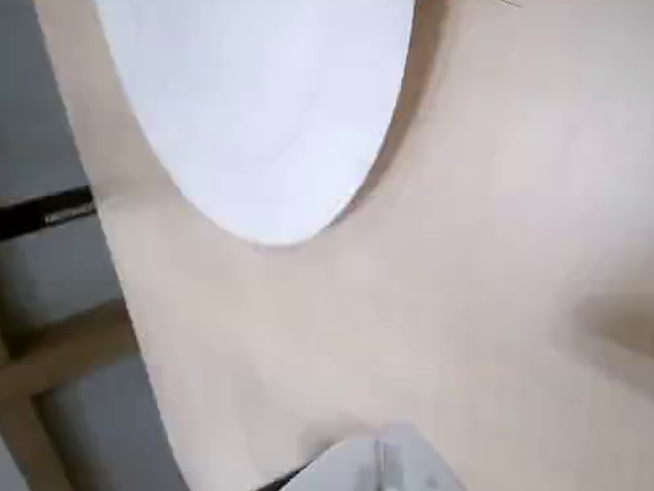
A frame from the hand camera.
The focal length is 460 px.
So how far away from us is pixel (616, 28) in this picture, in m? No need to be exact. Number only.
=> 0.10
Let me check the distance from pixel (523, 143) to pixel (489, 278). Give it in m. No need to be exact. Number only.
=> 0.04
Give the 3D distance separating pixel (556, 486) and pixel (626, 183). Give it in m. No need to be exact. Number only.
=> 0.09
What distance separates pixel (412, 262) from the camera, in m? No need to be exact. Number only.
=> 0.15
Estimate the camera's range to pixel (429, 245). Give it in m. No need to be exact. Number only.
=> 0.14
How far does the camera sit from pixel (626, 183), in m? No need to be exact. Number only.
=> 0.11
